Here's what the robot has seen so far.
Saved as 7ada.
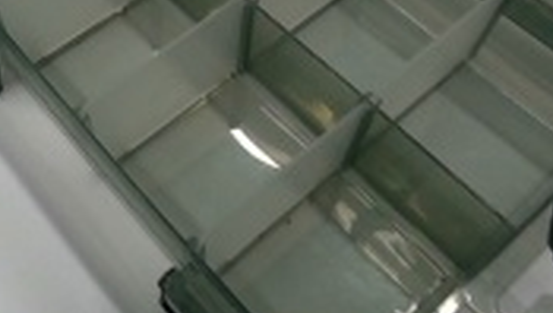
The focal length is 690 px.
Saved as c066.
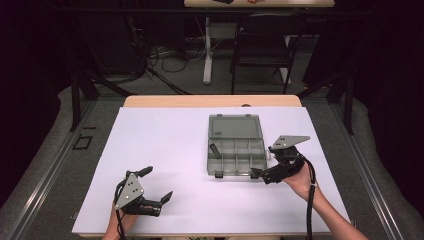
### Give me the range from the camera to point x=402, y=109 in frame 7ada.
The depth of point x=402, y=109 in frame 7ada is 23.3 centimetres.

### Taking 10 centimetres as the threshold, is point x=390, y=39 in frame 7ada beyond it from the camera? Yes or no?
Yes.

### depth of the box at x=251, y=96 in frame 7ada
From the lens, the box at x=251, y=96 in frame 7ada is about 23.6 centimetres away.

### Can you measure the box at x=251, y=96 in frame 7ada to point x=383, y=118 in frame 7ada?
The real-world distance between the box at x=251, y=96 in frame 7ada and point x=383, y=118 in frame 7ada is approximately 5.8 centimetres.

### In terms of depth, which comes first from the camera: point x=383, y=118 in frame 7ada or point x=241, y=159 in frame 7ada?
Looking at point x=383, y=118 in frame 7ada and point x=241, y=159 in frame 7ada, what sits nearer the lens is point x=383, y=118 in frame 7ada.

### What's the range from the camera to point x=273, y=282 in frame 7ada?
The image puts point x=273, y=282 in frame 7ada at a depth of 21.0 centimetres.

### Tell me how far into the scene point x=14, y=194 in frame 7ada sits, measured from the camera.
The range from the camera to point x=14, y=194 in frame 7ada is 21.4 centimetres.

